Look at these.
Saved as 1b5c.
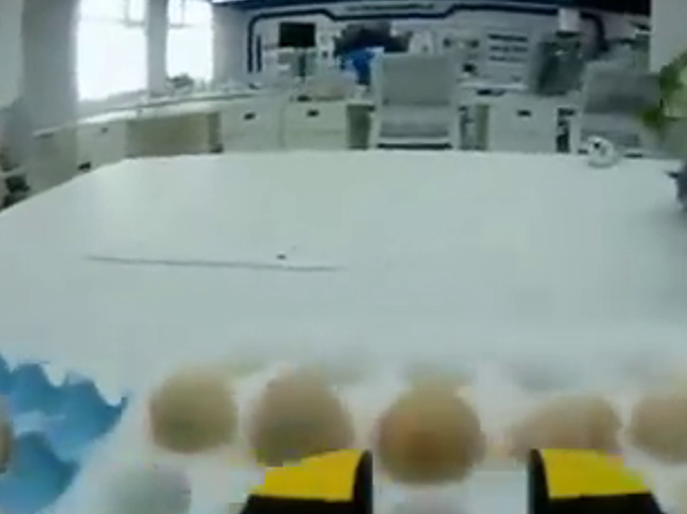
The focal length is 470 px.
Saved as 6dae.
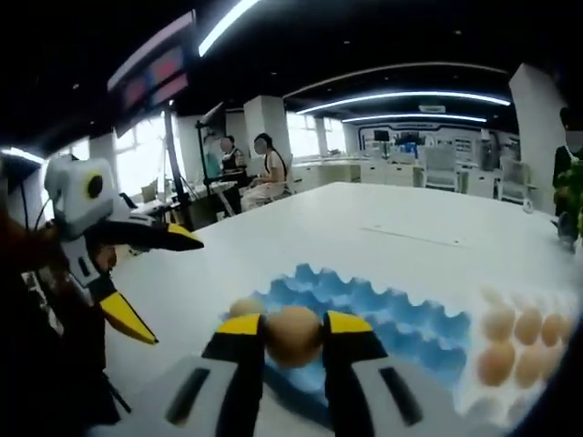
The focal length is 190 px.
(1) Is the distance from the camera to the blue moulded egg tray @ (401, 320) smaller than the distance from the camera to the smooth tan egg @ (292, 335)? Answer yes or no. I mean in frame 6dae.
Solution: No.
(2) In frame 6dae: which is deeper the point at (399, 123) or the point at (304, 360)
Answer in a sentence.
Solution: Between the point at (399, 123) and the point at (304, 360), the one lying at greater depth is the point at (399, 123).
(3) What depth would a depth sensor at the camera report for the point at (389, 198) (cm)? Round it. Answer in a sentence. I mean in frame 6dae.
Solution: The distance from the camera to the point at (389, 198) is 67 centimeters.
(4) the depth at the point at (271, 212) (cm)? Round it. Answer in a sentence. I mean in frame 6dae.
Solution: The camera is separated from the point at (271, 212) by 66 centimeters.
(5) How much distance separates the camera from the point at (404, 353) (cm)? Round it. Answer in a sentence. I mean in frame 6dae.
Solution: The distance between the camera and the point at (404, 353) comes out to 12 centimeters.
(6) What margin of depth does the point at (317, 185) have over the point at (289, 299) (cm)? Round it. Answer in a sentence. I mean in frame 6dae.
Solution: The extra depth of the point at (317, 185) over the point at (289, 299) is 294 centimeters.
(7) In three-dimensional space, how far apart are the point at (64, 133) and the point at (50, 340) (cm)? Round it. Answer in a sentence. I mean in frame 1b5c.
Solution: In the real scene, the point at (64, 133) and the point at (50, 340) are separated by 349 centimeters, point to point.
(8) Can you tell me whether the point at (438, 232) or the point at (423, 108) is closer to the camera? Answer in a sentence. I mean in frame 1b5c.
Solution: For the point at (438, 232) versus the point at (423, 108), closer to the camera is the point at (438, 232).
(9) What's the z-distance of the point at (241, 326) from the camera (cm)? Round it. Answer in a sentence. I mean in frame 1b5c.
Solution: The distance between the camera and the point at (241, 326) comes out to 33 centimeters.
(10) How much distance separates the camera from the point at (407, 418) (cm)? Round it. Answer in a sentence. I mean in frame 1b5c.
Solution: The z-distance from the camera to the point at (407, 418) is 17 centimeters.
